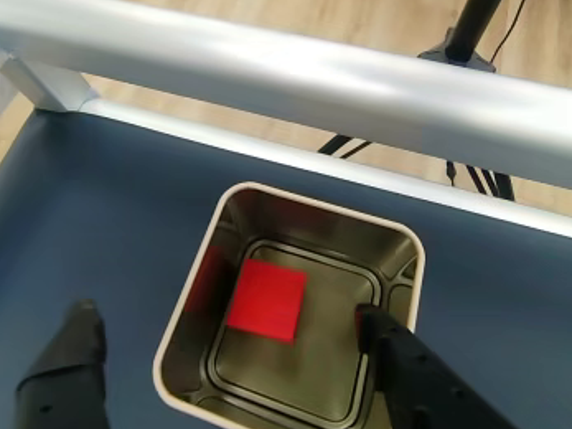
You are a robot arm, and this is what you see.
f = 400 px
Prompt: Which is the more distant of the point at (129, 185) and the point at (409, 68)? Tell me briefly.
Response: I think the point at (129, 185).

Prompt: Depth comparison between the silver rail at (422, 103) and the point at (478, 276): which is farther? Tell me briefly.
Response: That would be the point at (478, 276).

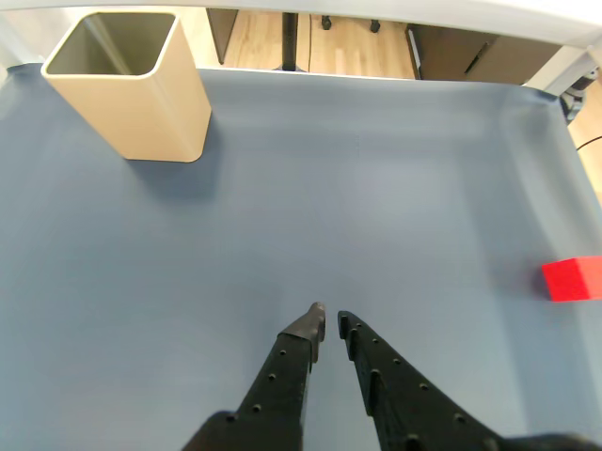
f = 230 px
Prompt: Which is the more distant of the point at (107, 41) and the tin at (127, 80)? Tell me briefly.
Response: I think the point at (107, 41).

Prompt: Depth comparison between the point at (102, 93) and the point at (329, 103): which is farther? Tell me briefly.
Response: That would be the point at (329, 103).

